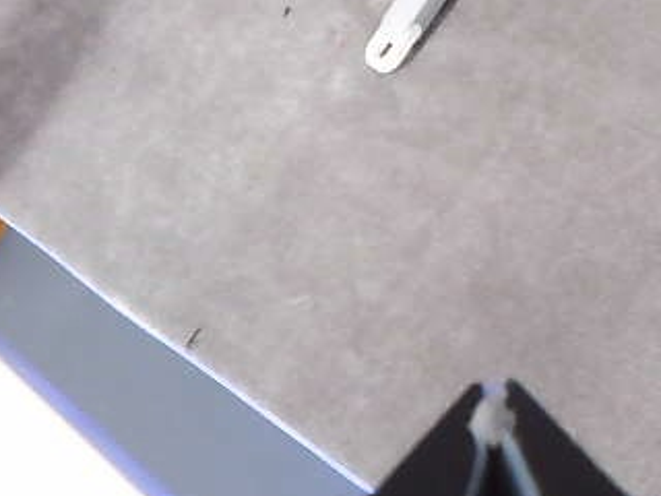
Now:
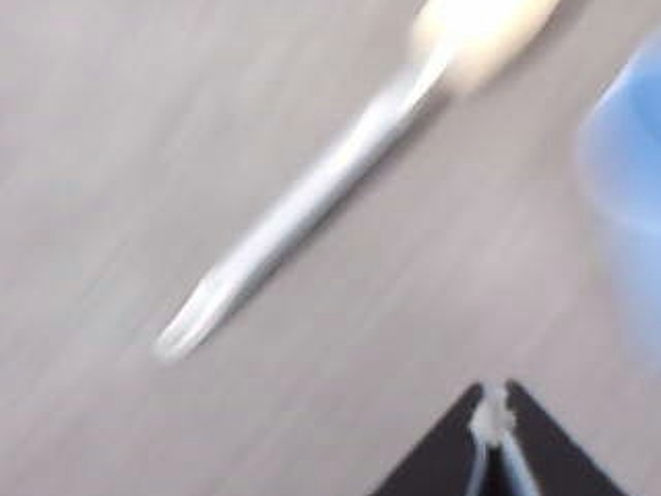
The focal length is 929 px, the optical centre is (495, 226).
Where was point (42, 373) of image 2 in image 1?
[261, 101]
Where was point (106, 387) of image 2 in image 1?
[325, 109]
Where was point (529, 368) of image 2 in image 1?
out of view
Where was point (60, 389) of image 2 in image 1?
[282, 116]
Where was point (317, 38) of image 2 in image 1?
out of view
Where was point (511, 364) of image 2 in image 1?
out of view
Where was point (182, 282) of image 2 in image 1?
out of view
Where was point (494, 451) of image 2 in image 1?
on the gripper
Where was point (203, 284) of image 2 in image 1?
out of view
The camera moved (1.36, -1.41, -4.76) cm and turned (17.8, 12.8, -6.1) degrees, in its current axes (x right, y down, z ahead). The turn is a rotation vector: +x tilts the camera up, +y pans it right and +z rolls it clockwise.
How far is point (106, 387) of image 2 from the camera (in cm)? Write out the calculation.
In image 1: (325, 109)
Lens distortion: small
Without the rotation = (325, 109) rotated by (-17.8, -12.8, 6.1) degrees = (93, 372)
Shift in y = 372 - 387 = -15 px
Pixels from centre = 372 - 226 = 146 px
Depth = (focal length · move down - pixels from centre · move ahead) / shift = (929 · (-1.41) - 146 · (-4.76)) / (-15) = (-1309.89 - (-694.96)) / (-15) = -614.93 / (-15) = 41.0 cm
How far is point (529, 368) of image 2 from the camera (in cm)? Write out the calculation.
In image 1: out of view, so can't triangulate
Depth by eye ≈ 38.5 cm
